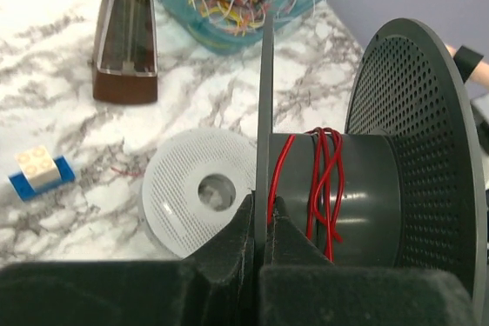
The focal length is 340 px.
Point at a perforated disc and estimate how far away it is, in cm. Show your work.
Position in the image: (200, 176)
Edges: (150, 228), (242, 136)
Size in pixels = √((242 - 150)² + (228 - 136)²) = 130 px
Actual size ≈ 18.8 cm
Distance = focal length × actual size / size in pixels = 340 × 18.8 / 130 = 49.2 cm
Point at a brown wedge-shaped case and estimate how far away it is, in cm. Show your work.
Position in the image: (124, 48)
Edges: (96, 31), (155, 31)
Size in pixels = 155 - 96 = 59 px
Actual size ≈ 7.7 cm
Distance = focal length × actual size / size in pixels = 340 × 7.7 / 59 = 44.4 cm
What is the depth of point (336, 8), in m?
0.881
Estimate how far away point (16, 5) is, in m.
0.508
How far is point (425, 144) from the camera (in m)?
0.139
